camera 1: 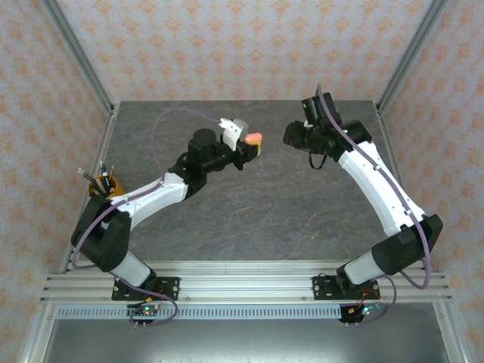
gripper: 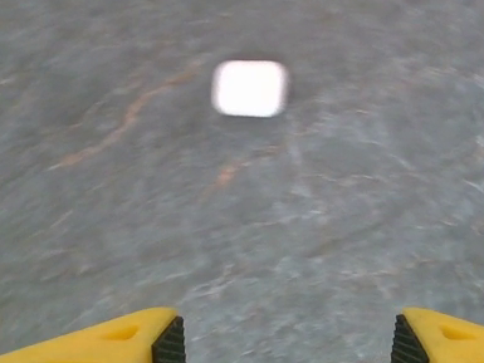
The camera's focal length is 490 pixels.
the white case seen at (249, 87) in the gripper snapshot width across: 1.7 inches
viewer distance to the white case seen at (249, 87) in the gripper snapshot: 15.1 inches
